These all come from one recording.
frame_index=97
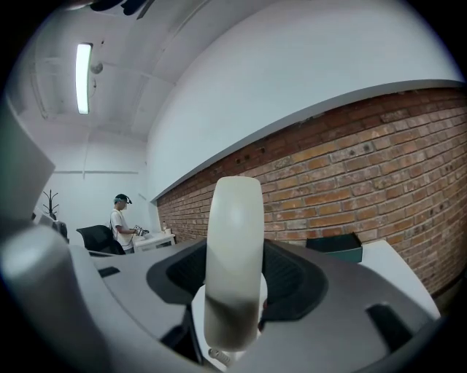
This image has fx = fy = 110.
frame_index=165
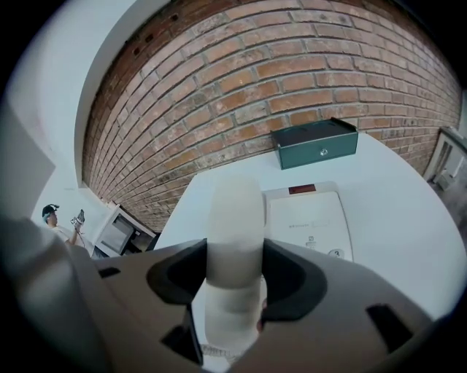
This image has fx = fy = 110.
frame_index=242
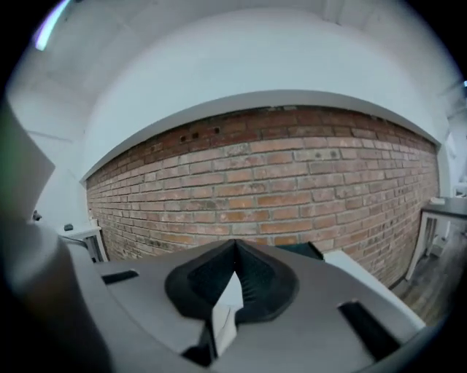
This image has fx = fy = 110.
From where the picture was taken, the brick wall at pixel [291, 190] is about 0.438 m away.
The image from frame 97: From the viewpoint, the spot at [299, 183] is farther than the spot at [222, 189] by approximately 0.430 m.
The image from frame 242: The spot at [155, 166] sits 0.579 m from the camera.
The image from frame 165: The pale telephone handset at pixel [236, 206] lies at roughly 0.096 m from the camera.
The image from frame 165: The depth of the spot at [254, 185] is 0.110 m.
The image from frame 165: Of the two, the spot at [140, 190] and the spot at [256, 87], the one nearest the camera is the spot at [256, 87].
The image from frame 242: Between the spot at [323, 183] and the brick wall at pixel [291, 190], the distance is 0.152 m.
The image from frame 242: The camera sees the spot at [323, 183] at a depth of 0.411 m.
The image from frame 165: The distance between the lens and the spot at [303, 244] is 0.109 m.
